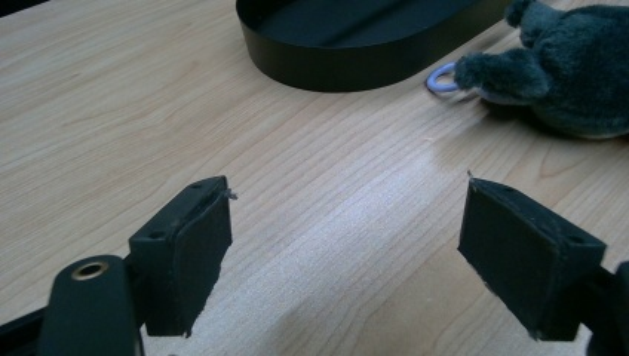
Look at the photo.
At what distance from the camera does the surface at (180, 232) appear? 69 millimeters
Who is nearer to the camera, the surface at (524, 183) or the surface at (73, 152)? the surface at (524, 183)
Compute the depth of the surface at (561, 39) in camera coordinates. 146 millimeters
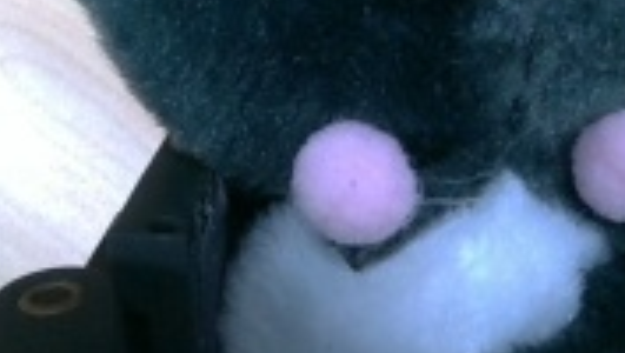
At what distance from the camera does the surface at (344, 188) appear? 73 millimeters
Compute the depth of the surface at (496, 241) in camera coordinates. 79 millimeters
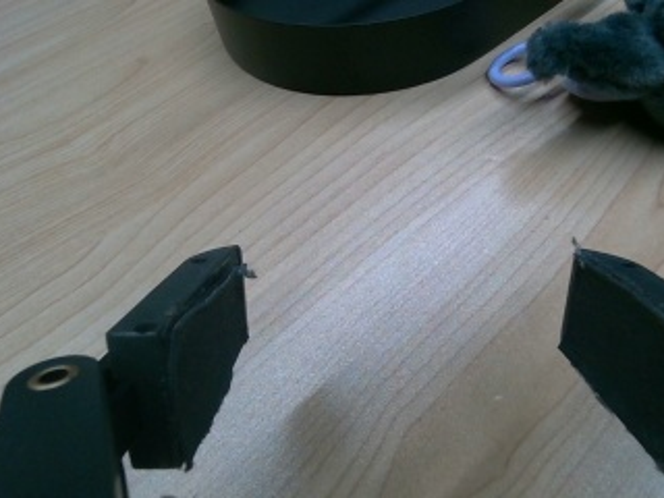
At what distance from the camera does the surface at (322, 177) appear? 166 millimeters
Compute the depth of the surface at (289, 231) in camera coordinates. 155 millimeters
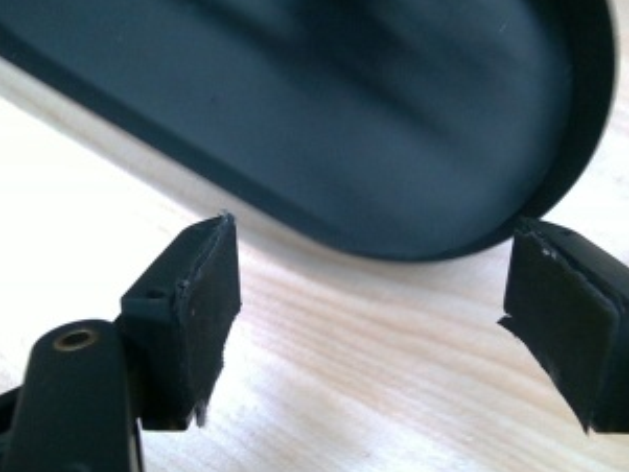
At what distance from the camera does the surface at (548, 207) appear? 174 millimeters
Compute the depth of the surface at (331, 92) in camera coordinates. 187 millimeters
